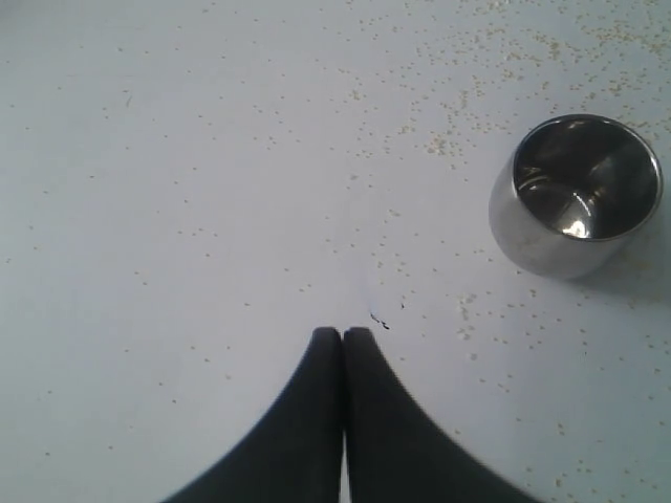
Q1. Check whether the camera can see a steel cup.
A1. Yes

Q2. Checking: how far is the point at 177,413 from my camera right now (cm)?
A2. Maybe 30.4 centimeters.

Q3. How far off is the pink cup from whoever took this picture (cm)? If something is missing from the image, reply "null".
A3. null

